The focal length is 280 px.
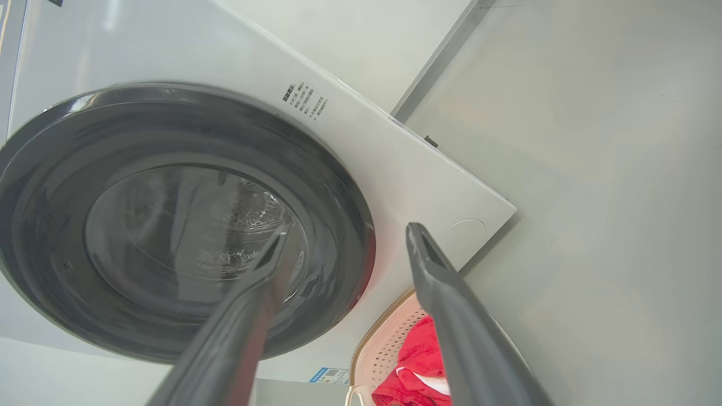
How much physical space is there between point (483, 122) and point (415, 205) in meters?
0.438

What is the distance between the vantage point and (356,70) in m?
0.894

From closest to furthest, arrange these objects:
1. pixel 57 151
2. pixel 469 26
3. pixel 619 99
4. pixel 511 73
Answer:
pixel 57 151
pixel 619 99
pixel 511 73
pixel 469 26

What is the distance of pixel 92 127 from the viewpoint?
273 millimetres

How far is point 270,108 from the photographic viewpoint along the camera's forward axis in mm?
322

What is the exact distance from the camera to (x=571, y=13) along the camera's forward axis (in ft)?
2.017

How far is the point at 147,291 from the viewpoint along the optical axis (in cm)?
44.6

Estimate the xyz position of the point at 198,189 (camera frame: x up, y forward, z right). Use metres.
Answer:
(0.048, 0.388, -0.227)

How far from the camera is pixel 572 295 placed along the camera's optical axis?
0.427 meters

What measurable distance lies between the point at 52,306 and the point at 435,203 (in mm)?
595

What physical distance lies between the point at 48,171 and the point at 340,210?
0.327 metres

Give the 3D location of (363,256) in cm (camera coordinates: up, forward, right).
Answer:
(-5.2, 44.3, 0.4)

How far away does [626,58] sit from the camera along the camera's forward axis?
0.478 metres

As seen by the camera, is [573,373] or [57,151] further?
[573,373]

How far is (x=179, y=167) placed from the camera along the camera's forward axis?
0.342m

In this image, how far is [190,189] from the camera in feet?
1.263

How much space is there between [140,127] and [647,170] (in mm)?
672

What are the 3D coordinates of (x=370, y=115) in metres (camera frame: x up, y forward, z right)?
(0.143, 0.368, 0.012)

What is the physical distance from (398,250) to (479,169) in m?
0.346

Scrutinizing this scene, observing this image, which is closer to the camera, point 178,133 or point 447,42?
point 178,133

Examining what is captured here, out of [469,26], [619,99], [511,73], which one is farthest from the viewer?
[469,26]

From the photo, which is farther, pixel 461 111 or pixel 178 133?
pixel 461 111

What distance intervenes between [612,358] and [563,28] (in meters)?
0.699
